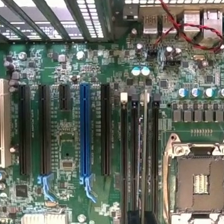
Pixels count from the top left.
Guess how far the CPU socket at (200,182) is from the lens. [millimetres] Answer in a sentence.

The depth of the CPU socket at (200,182) is 242mm.

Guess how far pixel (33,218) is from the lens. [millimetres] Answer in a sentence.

The depth of pixel (33,218) is 241mm.

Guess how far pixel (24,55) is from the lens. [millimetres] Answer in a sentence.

The depth of pixel (24,55) is 254mm.

